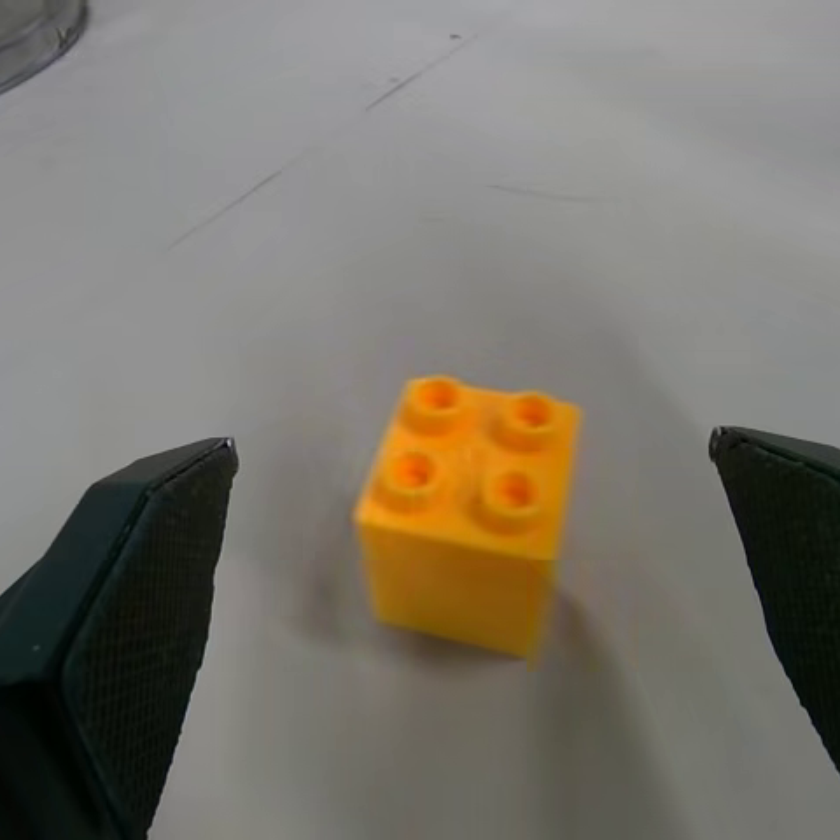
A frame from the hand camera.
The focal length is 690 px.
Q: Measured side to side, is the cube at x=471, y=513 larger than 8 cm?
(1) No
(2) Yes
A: (1)
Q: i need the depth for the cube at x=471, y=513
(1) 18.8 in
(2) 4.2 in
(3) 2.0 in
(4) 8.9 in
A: (2)
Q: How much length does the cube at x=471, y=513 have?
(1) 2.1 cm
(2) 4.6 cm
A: (2)
